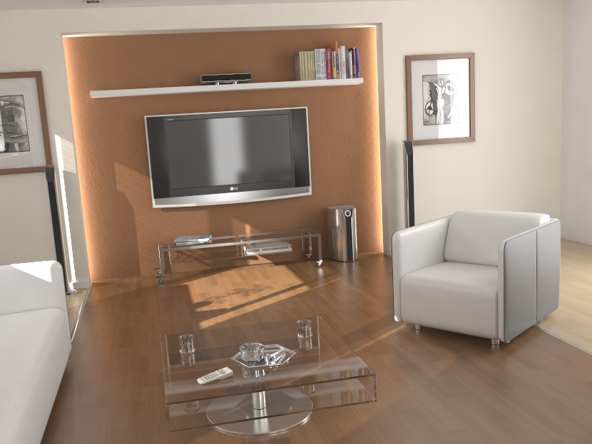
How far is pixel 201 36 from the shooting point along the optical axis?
6.07 metres

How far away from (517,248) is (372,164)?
10.0ft

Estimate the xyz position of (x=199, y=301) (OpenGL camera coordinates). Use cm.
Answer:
(-80, -65, -518)

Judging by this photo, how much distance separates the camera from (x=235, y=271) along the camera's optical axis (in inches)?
245

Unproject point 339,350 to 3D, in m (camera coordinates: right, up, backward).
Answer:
(0.21, -0.62, -3.04)

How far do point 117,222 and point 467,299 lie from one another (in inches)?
143

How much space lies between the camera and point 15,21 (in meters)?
5.45

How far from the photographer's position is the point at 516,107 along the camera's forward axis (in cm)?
667

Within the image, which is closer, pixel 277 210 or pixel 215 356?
pixel 215 356

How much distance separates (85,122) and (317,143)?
227cm

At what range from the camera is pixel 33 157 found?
18.4ft

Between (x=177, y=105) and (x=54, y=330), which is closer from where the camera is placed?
(x=54, y=330)

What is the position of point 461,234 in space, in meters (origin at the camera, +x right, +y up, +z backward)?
(1.15, -0.09, -4.45)

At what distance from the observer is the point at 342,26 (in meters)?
6.26

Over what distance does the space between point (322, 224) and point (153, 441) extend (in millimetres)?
4004

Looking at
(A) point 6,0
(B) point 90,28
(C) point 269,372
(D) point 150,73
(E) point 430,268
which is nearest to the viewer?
(C) point 269,372

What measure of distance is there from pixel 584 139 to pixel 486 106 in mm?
1014

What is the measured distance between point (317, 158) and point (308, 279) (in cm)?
142

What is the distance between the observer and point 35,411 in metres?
2.62

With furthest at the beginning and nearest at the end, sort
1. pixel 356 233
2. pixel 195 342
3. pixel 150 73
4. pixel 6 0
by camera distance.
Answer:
pixel 356 233 → pixel 150 73 → pixel 6 0 → pixel 195 342

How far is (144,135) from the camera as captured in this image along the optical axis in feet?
19.9

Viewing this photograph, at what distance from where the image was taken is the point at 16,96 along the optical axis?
217 inches

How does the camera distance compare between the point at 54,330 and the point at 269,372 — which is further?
the point at 54,330
